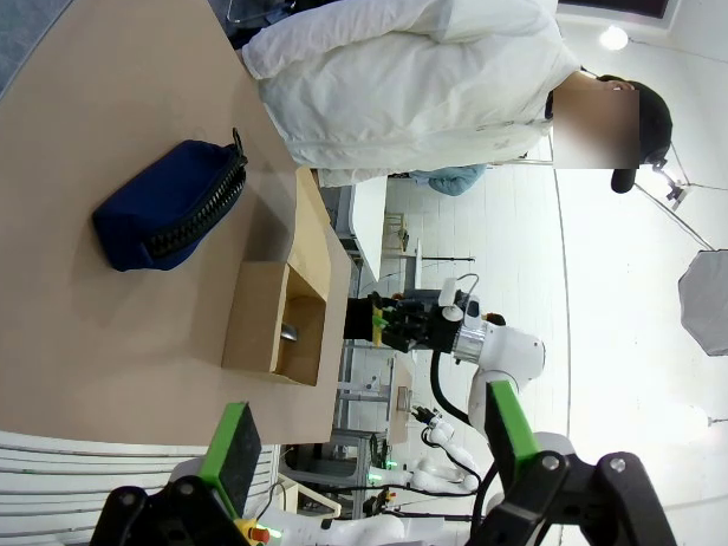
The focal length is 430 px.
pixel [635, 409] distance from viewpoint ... 12 feet
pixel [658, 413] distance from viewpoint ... 12 feet
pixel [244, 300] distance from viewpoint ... 2 feet
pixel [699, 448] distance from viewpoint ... 11 feet
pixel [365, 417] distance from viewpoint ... 13 feet
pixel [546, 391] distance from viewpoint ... 13 feet
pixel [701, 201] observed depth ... 12 feet
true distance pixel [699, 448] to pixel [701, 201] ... 9 feet
